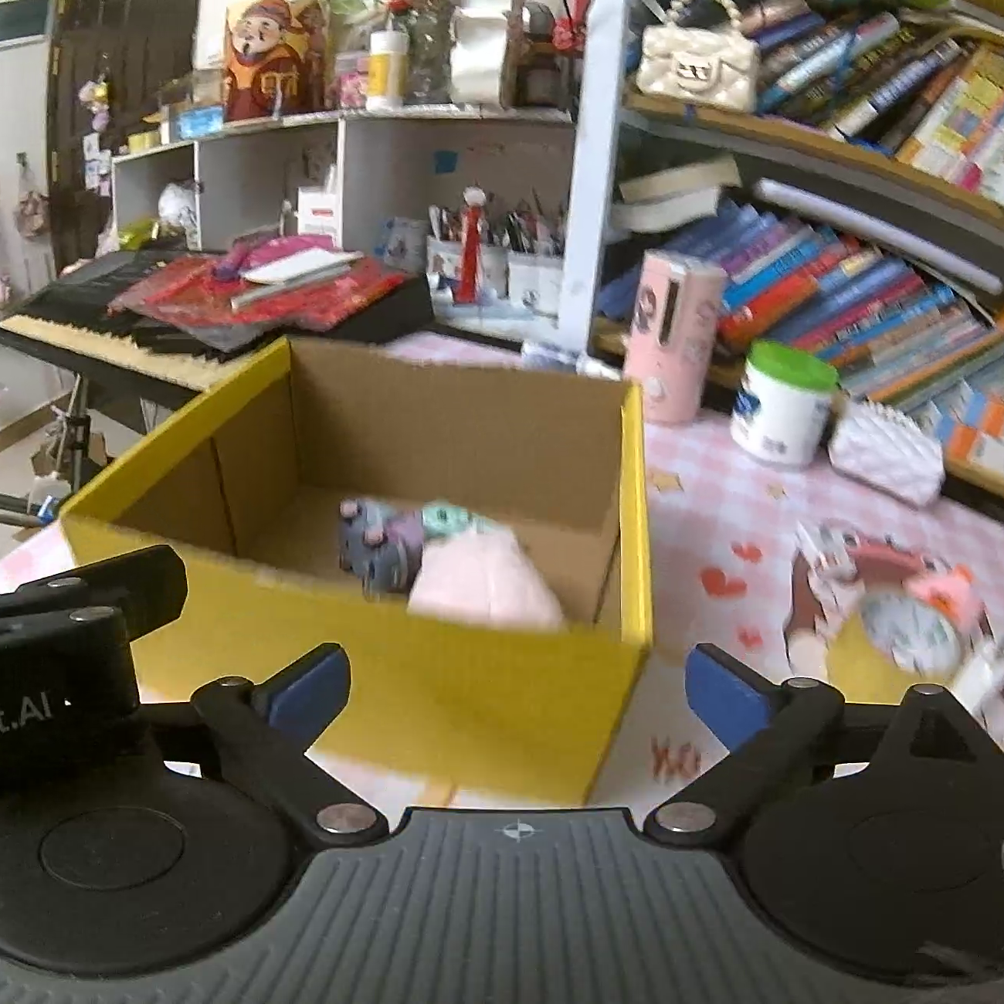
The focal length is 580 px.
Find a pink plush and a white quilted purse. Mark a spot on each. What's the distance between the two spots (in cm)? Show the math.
Pink plush: pixel (477, 577), depth ~ 25.5 cm
White quilted purse: pixel (687, 64), depth ~ 43.6 cm
Difference in the image plane ~ 52.2 cm
Depth difference = 43.6 - 25.5 = 18.1 cm
Straight-line distance = sqrt(difference in the image plane**2 + depth difference**2) = sqrt(52.2**2 + 18.1**2) = 55.2 cm
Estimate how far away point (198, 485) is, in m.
0.288
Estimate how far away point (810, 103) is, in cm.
44.7
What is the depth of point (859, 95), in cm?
42.0
